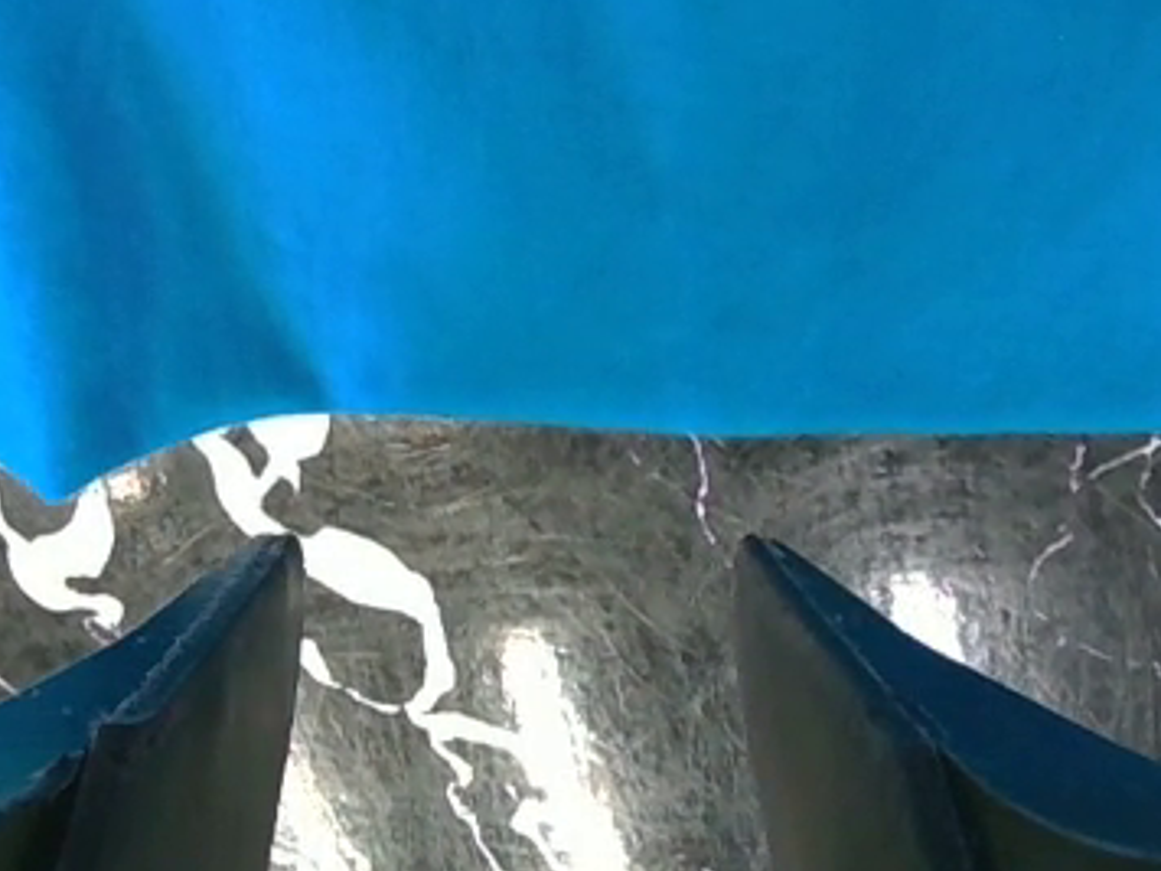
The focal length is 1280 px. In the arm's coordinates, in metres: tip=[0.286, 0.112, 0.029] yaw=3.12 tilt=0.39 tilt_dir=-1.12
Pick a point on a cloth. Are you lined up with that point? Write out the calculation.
Cloth: pixel (63, 37)
Going straight down, the gripper lands at: (543, 471)
Gap right in the image ~ -0.051 m
Gap up in the image ~ 0.057 m
Image right, in the arm's axes = (cos(yaw), sin(yaw)) = (cos(3.12), sin(3.12)) = (-1.000, 0.022)
Image up, in the arm's axes = (-sin(yaw), cos(yaw)) = (-0.022, -1.000)
Move = gap right * image right + gap up * image up = -0.051 * (-1.000, 0.022) + 0.057 * (-0.022, -1.000) = (0.050, -0.058) m
Goal = tip + move = (0.286, 0.112) + (0.050, -0.058) = (0.336, 0.054) m
Length of the move = sqrt(0.050**2 + (-0.058)**2) = 0.077 m
Lined up (within 0.02 m)? 0.077 >= 0.02, so no
